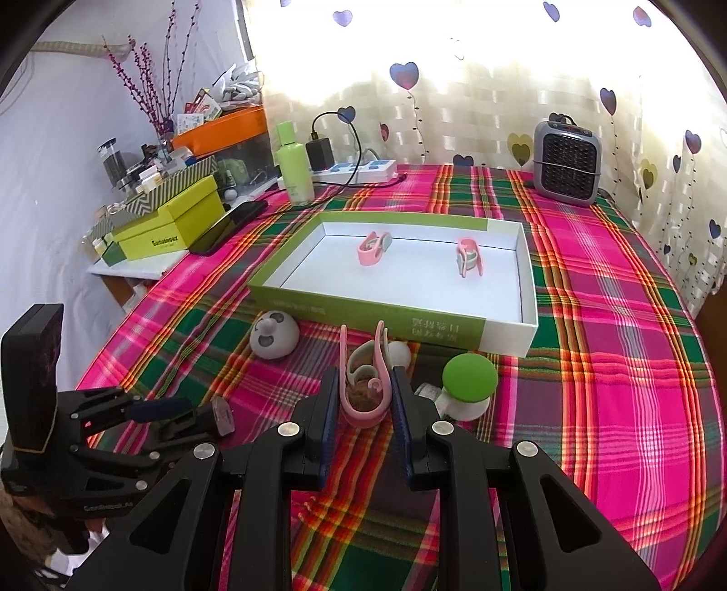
[request] What depth would a depth sensor at the camera report for pixel 363,442?
(1) 9.3 centimeters
(2) 16.0 centimeters
(3) 3.1 centimeters
(4) 5.4 centimeters
[reply] (2) 16.0 centimeters
[request] I'm wondering how far pixel 363,442 is from pixel 465,277.
(1) 4.9 centimeters
(2) 17.5 centimeters
(3) 9.3 centimeters
[reply] (2) 17.5 centimeters
[request] Which would the camera see as farther away: pixel 162,237 or pixel 208,354?
(1) pixel 208,354
(2) pixel 162,237
[reply] (2) pixel 162,237
[request] distance from pixel 407,416 to pixel 162,237?
(1) 82.8 centimeters
(2) 56.1 centimeters
[reply] (2) 56.1 centimeters
[request] What's the range from the camera to pixel 193,241?
(1) 46.0 centimeters
(2) 66.1 centimeters
[reply] (1) 46.0 centimeters
[request] Who is nearer to the camera, pixel 271,138 or pixel 465,277?
(1) pixel 465,277
(2) pixel 271,138
[reply] (1) pixel 465,277
[request] Depth reading at pixel 407,416?
(1) 15.7 centimeters
(2) 8.3 centimeters
[reply] (2) 8.3 centimeters
